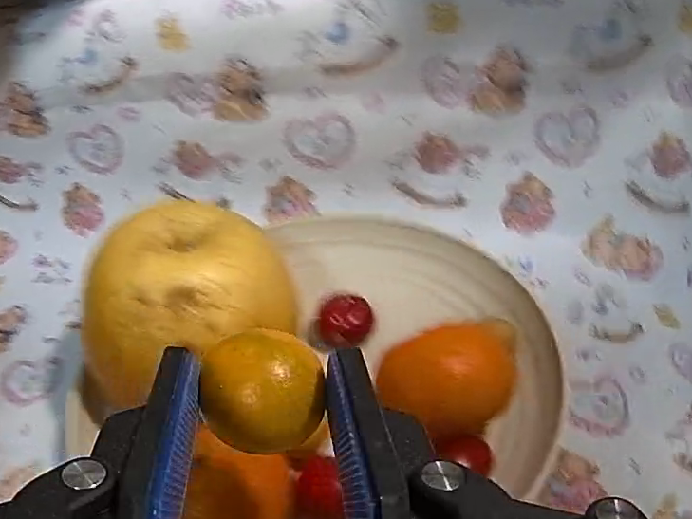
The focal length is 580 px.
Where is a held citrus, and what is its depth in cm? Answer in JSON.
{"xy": [263, 390], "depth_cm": 11.9}
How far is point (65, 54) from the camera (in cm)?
29.6
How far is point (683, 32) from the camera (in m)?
0.223
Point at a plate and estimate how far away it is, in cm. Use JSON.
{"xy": [533, 333], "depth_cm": 21.7}
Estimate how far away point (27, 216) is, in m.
0.369
